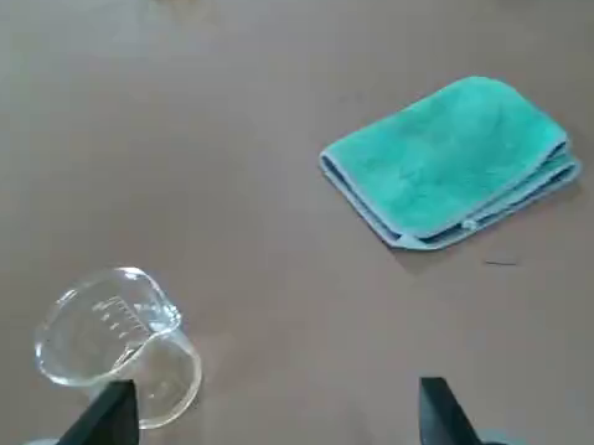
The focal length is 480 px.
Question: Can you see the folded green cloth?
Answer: Yes

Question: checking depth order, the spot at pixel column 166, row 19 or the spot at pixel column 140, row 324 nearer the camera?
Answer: The spot at pixel column 140, row 324

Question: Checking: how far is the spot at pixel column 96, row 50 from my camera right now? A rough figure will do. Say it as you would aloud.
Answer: Fifty-four centimetres

